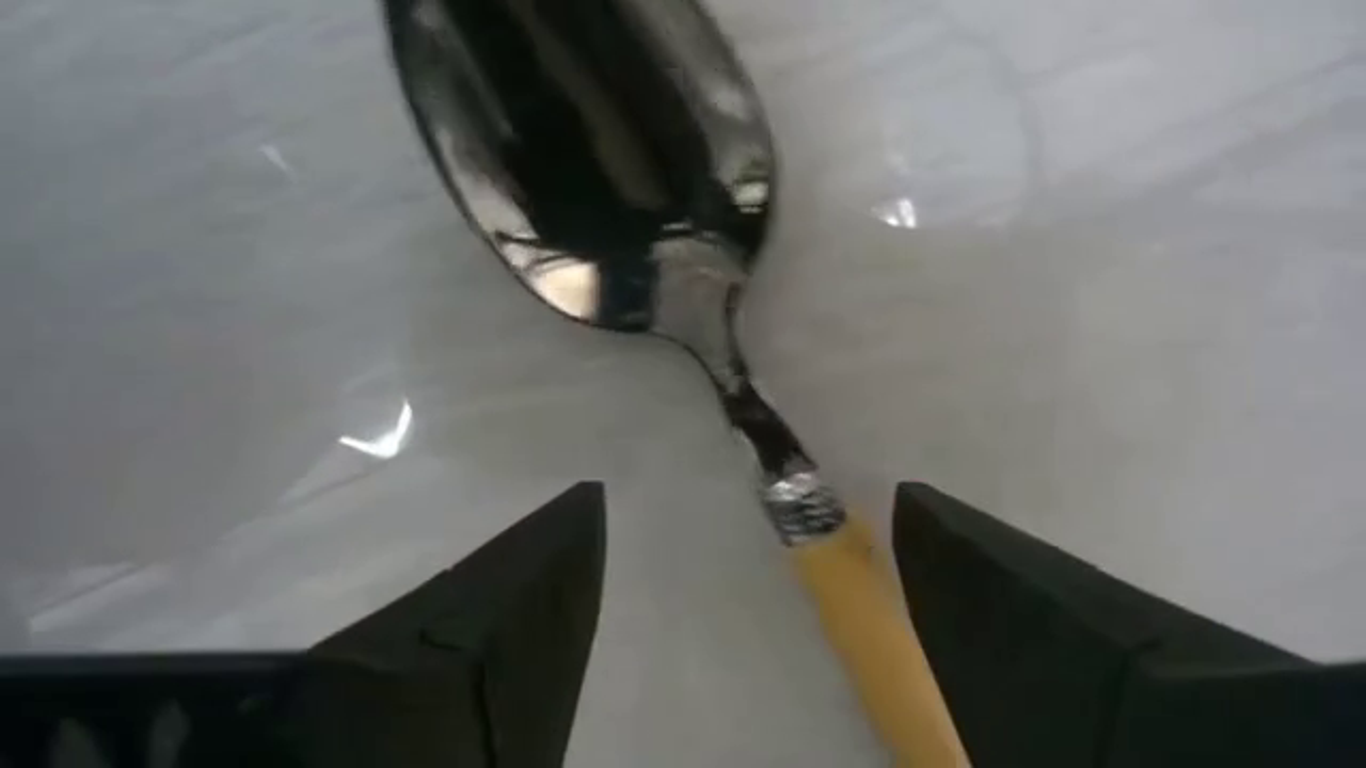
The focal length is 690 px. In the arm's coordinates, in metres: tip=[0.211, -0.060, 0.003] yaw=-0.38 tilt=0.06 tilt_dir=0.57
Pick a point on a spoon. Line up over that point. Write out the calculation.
Spoon: pixel (639, 193)
Going straight down, the gripper lands at: (742, 469)
Gap right in the picture ≈ -0.017 m
Gap up in the picture ≈ 0.048 m
Picture right, in the arm's axes = (cos(yaw), sin(yaw)) = (cos(-0.38), sin(-0.38)) = (0.929, -0.371)
Picture up, in the arm's axes = (-sin(yaw), cos(yaw)) = (0.371, 0.929)
Move = gap right × picture right + gap up × picture up = -0.017 × (0.929, -0.371) + 0.048 × (0.371, 0.929) = (0.002, 0.051) m
New position = tip + move = (0.211, -0.060) + (0.002, 0.051) = (0.213, -0.009) m
Length of the move = √(0.002² + 0.051²) = 0.051 m
Lined up before the move (within 0.02 m)? 0.051 ≥ 0.02, so no
